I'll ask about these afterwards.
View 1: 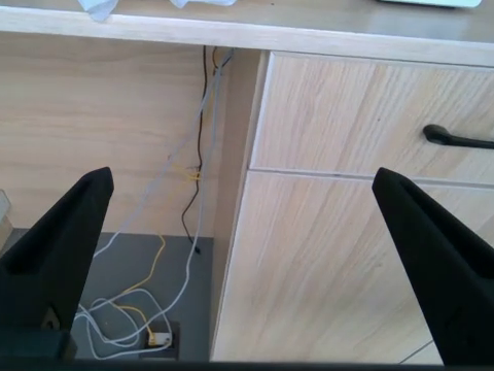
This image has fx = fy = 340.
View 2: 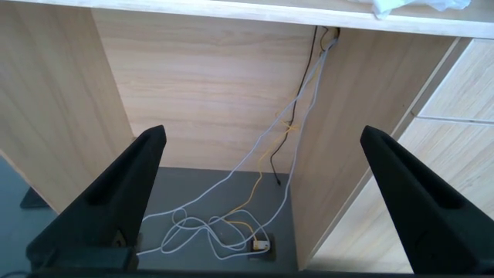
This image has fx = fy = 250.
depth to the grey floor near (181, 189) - 121.9 cm
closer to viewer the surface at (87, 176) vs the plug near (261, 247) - the surface at (87, 176)
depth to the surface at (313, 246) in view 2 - 88.3 cm
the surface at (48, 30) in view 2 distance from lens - 63.7 cm
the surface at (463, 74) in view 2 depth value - 36.2 cm
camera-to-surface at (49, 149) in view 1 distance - 96.2 cm
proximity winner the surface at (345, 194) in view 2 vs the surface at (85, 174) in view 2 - the surface at (345, 194) in view 2
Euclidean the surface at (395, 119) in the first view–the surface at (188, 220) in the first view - 92.8 cm
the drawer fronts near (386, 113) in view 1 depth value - 32.3 cm
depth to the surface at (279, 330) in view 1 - 67.9 cm
